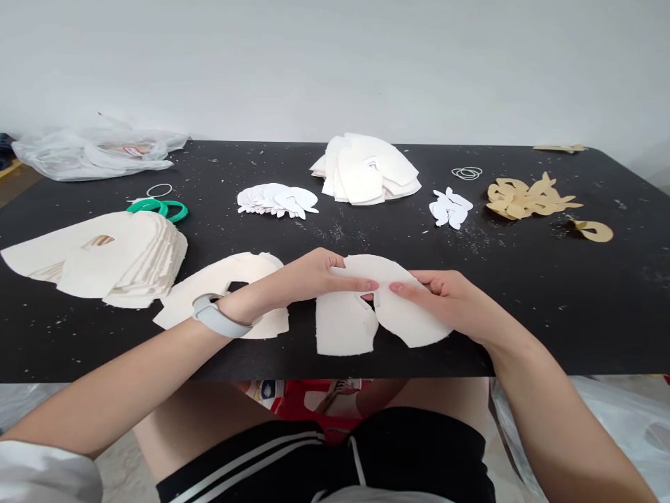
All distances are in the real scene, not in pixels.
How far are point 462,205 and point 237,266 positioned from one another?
15.83 inches

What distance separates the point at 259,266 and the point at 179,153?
1.406 ft

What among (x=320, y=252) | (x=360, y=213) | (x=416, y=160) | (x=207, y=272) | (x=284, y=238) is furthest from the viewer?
(x=416, y=160)

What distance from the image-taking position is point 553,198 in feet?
1.370

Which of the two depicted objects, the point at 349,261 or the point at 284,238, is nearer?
the point at 349,261

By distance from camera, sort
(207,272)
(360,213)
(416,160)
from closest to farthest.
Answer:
(207,272)
(360,213)
(416,160)

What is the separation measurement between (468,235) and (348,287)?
0.250 metres

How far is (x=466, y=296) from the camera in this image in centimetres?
20.7

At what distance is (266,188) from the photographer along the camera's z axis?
0.370 metres

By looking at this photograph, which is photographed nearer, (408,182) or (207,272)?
(207,272)

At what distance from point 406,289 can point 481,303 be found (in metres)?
0.066

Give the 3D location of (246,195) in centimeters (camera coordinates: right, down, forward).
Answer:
(-15.5, -12.9, 37.7)

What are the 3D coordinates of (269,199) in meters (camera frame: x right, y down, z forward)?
(-0.108, -0.114, 0.354)

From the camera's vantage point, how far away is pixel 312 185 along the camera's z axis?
41.5cm

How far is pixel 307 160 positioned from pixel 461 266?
0.412 m

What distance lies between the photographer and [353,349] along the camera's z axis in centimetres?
23.7

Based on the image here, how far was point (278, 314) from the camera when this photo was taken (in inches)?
10.04

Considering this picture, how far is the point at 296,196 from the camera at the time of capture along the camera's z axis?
0.374 meters

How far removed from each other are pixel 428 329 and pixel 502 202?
358 millimetres

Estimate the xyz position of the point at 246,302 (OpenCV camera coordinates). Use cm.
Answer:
(-7.9, 5.9, 19.2)

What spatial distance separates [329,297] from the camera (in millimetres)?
252

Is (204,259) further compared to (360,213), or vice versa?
(360,213)

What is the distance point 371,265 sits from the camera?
0.796ft
